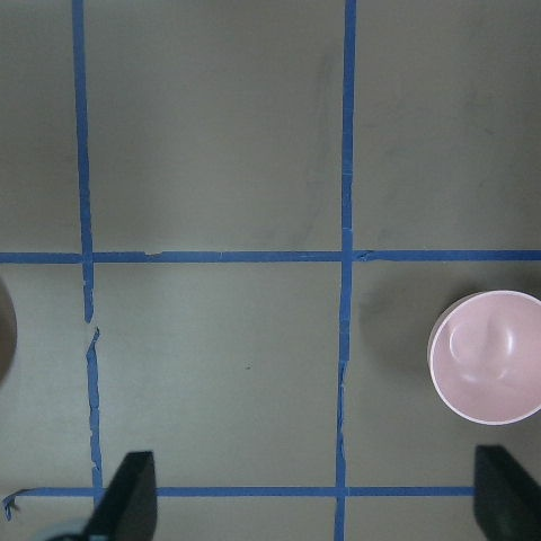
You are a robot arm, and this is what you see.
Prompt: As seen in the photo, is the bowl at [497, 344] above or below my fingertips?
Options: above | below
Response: above

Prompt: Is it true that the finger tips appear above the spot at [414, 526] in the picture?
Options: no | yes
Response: yes

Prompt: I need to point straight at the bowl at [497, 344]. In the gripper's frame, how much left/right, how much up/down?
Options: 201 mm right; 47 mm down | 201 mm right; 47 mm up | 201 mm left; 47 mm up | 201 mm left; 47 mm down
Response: 201 mm right; 47 mm down

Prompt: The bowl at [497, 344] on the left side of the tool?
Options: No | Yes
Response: No

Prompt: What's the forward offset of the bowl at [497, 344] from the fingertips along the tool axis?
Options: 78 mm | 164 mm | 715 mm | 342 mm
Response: 342 mm

